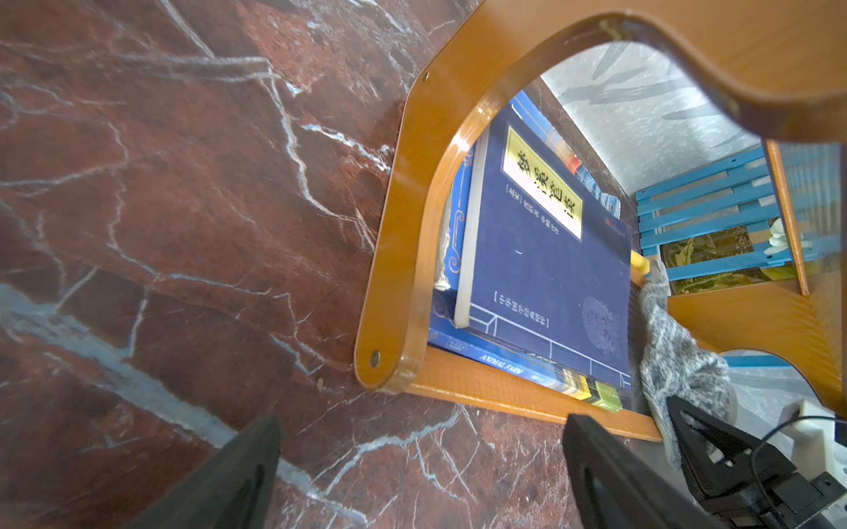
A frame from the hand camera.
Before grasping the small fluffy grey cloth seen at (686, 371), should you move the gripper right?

Yes.

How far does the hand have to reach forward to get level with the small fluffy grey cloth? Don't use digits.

Eighteen centimetres.

